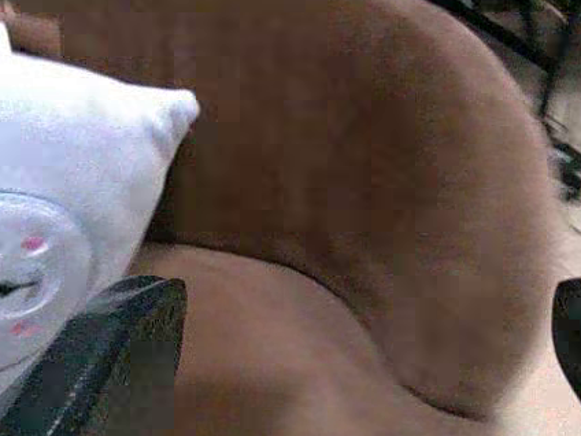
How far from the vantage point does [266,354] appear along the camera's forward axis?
0.56 metres

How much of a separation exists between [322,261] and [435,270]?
179 millimetres

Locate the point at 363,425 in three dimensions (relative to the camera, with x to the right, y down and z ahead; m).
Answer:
(0.067, 0.192, 0.501)

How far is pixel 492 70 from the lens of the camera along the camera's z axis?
536mm

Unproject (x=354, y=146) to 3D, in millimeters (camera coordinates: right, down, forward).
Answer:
(68, -76, 596)

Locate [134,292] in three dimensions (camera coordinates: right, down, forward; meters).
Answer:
(-0.026, 0.013, 0.094)

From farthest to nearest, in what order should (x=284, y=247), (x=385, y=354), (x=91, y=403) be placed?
1. (x=284, y=247)
2. (x=385, y=354)
3. (x=91, y=403)

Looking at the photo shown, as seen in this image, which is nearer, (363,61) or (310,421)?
(310,421)

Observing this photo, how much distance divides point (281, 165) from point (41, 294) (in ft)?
1.34

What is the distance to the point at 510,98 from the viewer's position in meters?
0.52

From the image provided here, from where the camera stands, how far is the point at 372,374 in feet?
1.83

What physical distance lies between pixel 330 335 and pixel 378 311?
6.2 centimetres

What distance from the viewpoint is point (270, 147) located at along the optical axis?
65.3 cm

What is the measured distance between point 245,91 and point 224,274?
8.44 inches

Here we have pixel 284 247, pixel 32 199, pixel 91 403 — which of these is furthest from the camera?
pixel 284 247

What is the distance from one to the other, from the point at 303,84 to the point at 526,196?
0.28m

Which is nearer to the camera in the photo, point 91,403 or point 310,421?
point 91,403

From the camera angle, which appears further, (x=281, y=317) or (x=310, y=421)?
(x=281, y=317)

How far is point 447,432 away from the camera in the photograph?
1.680ft

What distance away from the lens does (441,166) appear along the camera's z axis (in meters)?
0.51

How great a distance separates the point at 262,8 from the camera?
64.0 cm

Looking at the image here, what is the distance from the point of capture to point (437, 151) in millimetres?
514

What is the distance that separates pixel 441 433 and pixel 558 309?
0.46m
